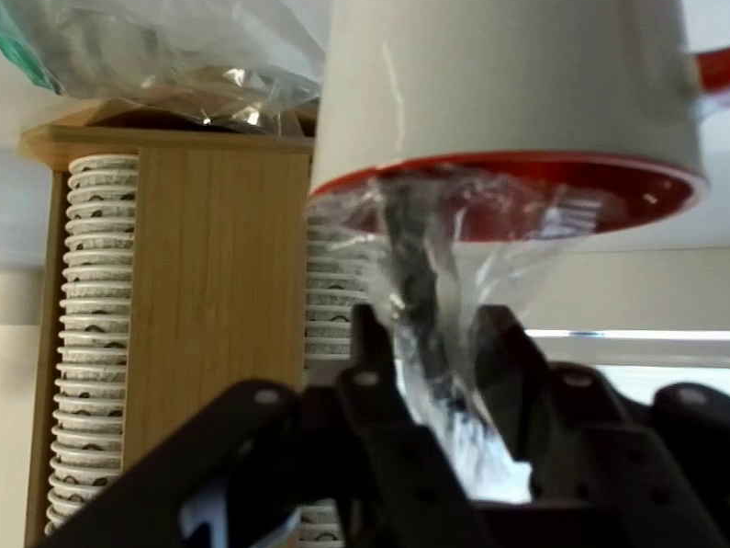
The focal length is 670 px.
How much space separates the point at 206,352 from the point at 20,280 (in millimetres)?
1129

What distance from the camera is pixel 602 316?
0.918m

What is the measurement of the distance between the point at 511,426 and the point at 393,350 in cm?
3.0

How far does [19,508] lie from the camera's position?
4.123 ft

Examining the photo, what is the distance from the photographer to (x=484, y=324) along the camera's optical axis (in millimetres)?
156

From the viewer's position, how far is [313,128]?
37.9 centimetres

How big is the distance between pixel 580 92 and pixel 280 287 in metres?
0.256

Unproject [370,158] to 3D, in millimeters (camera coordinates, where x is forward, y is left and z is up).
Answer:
(133, -1, 23)

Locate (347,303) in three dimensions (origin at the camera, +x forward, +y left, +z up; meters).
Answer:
(0.385, 0.010, -0.017)

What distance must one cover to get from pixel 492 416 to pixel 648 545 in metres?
0.076

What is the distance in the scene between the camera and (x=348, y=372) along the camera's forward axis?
128mm

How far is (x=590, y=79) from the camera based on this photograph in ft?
0.410

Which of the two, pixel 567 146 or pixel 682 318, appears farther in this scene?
pixel 682 318

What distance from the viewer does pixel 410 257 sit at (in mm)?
147

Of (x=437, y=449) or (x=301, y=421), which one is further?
(x=301, y=421)

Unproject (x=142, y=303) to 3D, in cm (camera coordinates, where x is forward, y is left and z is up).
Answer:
(34.9, 11.8, -1.6)

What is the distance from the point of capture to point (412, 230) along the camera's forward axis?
14.5 centimetres

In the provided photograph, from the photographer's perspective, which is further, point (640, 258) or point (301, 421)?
point (640, 258)

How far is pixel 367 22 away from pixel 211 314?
24.0 centimetres

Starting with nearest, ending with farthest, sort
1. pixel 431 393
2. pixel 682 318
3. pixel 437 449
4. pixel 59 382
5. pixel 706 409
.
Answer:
pixel 437 449, pixel 706 409, pixel 431 393, pixel 59 382, pixel 682 318

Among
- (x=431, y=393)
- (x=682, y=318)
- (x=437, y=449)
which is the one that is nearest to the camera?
(x=437, y=449)

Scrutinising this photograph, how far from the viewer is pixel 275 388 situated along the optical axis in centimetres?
12.1

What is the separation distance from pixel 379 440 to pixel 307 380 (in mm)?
274
